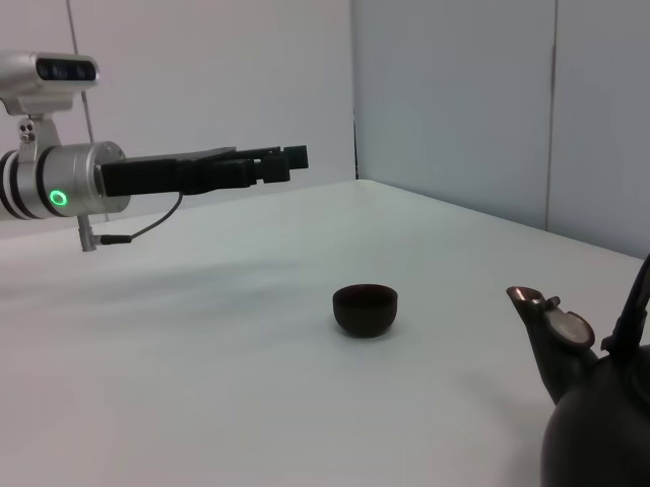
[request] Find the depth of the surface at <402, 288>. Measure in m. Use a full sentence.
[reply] In camera coordinates, the surface at <402, 288> has a depth of 0.556 m.
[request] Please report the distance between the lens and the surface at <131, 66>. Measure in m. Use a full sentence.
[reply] Measured from the camera, the surface at <131, 66> is 0.785 m away.
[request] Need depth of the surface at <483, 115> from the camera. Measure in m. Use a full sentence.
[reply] Judging by eye, the surface at <483, 115> is 0.743 m from the camera.
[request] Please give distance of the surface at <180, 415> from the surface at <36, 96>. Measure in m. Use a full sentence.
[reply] The surface at <36, 96> lies at a distance from the surface at <180, 415> of about 0.257 m.
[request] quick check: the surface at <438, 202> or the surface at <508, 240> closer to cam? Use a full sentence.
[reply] For the surface at <438, 202> versus the surface at <508, 240>, closer to the camera is the surface at <508, 240>.
